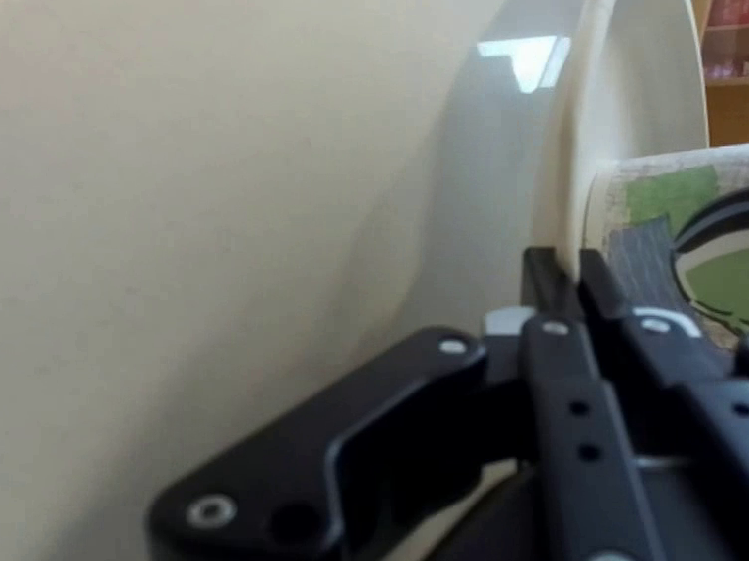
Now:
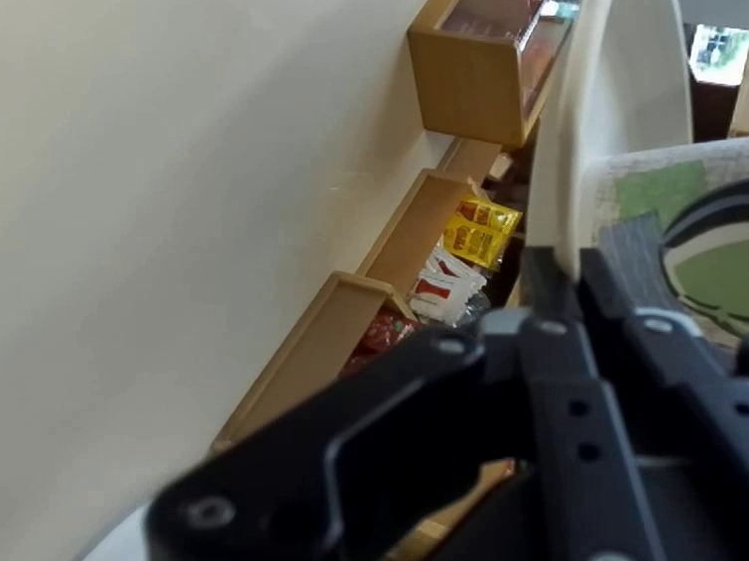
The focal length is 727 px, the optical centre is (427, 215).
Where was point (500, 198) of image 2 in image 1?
out of view
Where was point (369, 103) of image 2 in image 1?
hidden
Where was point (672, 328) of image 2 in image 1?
on the gripper
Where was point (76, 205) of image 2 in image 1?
hidden
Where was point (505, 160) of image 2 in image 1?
hidden
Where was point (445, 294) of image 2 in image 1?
out of view
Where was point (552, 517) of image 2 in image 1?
on the gripper
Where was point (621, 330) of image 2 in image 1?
on the gripper
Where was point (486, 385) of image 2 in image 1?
on the gripper
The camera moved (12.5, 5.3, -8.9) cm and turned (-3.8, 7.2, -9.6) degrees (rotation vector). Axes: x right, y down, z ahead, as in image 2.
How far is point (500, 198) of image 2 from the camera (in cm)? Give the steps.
In image 1: out of view, so can't triangulate
Depth ≈ 77.4 cm
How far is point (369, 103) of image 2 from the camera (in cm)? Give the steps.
In image 1: hidden, so can't triangulate
Depth ≈ 55.7 cm
